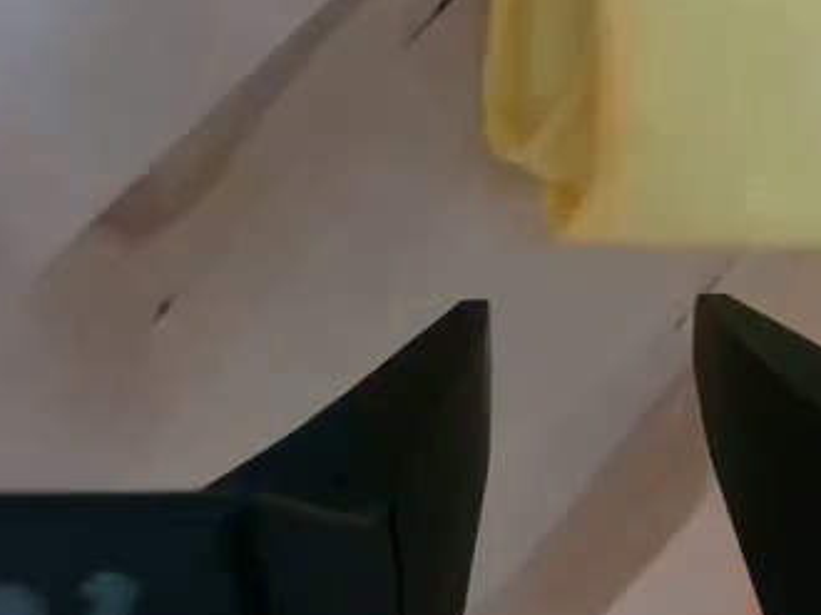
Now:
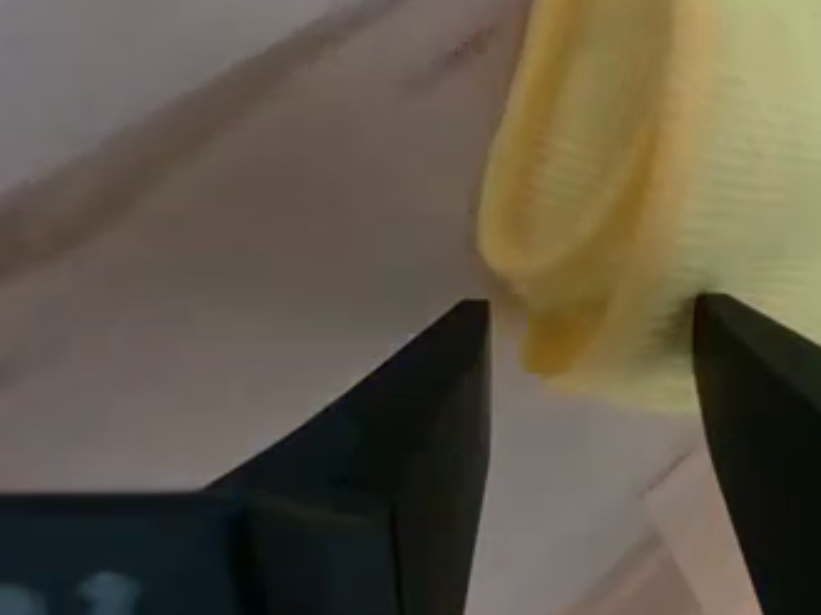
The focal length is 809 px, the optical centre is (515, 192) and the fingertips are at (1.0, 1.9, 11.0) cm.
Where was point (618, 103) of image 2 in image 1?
[581, 9]
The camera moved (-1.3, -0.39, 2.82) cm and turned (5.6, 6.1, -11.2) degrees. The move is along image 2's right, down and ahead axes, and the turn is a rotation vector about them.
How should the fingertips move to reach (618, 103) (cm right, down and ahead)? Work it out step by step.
In image 1: (581, 9)
Lens distortion: small
Without the rotation = (581, 9) rotated by (-5.6, -6.1, 11.2) degrees = (521, 98)
Parallax in x = 521 - 618 = -97 px
Pixels from centre = 521 - 515 = 6 px
Depth = (focal length * move right - pixels from centre * move ahead) / parallax = (809 * (-1.3) - 6 * 2.82) / (-97) = (-1051.7 - 16.92) / (-97) = -1068.62 / (-97) = 11.0 cm
Right of the camera = (x - centre x) * depth / focal length = (618 - 515) * 11.0 / 809 = 1.4 cm
Down from the camera = (y - centre y) * depth / focal length = (103 - 192) * 11.0 / 809 = -1.2 cm
From the fingertips = (right, down, depth) - fingertips = (1.4, -1.2, 11.0) - (1.0, 1.9, 11.0) = (0.4, -3.1, 0.0) cm
Between the fingers? no
